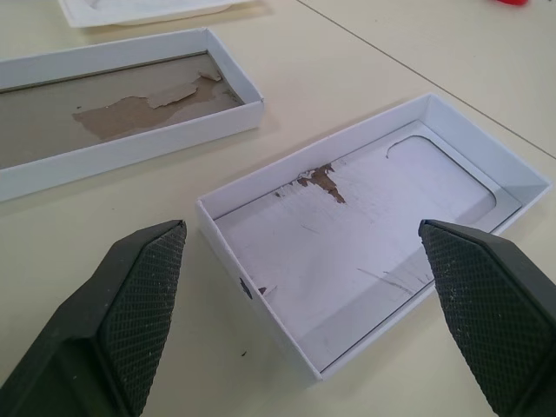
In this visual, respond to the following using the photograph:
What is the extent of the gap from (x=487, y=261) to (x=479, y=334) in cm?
1.7

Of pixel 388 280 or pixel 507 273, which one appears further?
pixel 388 280

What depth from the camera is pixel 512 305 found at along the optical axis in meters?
0.064

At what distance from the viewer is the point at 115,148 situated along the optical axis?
191mm

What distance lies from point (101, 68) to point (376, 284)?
9.53 inches

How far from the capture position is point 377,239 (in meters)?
0.203

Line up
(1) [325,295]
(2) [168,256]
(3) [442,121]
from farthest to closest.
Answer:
(3) [442,121], (1) [325,295], (2) [168,256]

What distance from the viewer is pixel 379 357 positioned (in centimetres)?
15.9

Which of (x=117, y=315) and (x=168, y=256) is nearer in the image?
(x=117, y=315)

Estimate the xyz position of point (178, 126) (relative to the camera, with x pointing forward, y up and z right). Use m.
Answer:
(0.204, 0.048, -0.056)

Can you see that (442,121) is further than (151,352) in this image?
Yes

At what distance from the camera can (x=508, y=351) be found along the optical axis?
2.57 inches

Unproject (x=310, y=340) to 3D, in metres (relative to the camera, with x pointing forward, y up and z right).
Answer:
(0.163, -0.063, 0.018)

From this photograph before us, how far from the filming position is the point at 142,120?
236mm

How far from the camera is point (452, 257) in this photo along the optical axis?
8.6cm

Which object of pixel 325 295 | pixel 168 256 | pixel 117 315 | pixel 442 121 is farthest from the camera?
pixel 442 121

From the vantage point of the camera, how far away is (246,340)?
159 millimetres

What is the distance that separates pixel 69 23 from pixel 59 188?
0.169m

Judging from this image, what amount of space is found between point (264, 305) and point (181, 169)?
0.347ft

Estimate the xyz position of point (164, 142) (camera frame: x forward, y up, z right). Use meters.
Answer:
(0.209, 0.039, -0.066)

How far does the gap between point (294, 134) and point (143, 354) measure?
0.201 m

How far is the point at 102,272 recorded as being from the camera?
6.9cm

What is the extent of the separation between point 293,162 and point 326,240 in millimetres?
50
